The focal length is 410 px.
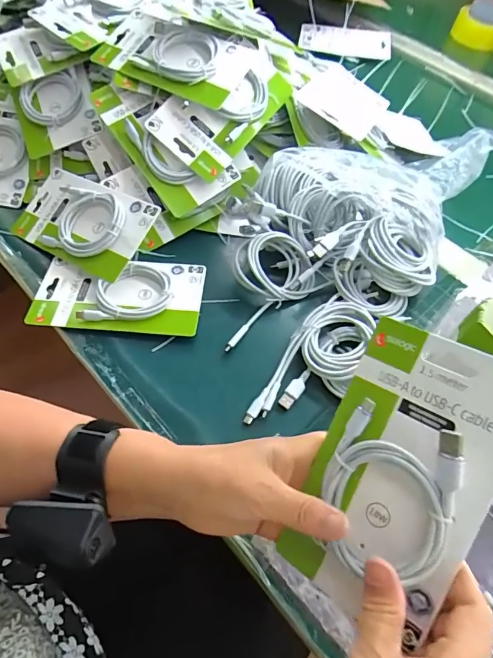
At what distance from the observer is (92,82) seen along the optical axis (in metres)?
0.559

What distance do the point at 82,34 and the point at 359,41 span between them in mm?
583

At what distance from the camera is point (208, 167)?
1.606 feet

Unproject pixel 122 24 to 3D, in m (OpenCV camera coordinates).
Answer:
(-0.154, -0.378, 0.513)

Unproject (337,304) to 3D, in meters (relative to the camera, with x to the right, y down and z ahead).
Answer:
(0.098, -0.027, 0.447)

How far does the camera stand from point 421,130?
67.1 cm

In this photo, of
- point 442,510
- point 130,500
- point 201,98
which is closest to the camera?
point 442,510

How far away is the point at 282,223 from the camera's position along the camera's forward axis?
0.486 m

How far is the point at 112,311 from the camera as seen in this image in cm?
43.9

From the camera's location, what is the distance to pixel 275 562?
0.331 meters

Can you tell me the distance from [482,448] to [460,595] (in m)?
0.080

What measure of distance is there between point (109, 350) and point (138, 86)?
31.3 cm

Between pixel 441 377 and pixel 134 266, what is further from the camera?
pixel 134 266

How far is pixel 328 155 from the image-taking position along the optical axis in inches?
19.15

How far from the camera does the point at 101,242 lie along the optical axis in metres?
0.457

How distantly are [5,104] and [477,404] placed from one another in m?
0.655

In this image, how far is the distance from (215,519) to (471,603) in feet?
0.490

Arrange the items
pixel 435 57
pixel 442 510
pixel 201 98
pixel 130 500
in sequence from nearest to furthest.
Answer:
pixel 442 510 → pixel 130 500 → pixel 201 98 → pixel 435 57

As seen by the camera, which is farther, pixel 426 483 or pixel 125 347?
pixel 125 347

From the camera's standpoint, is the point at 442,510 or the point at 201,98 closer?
the point at 442,510

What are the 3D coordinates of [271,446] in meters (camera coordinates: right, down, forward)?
(0.017, 0.079, 0.279)

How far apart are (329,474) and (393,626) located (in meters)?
0.085

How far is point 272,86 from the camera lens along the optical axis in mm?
521
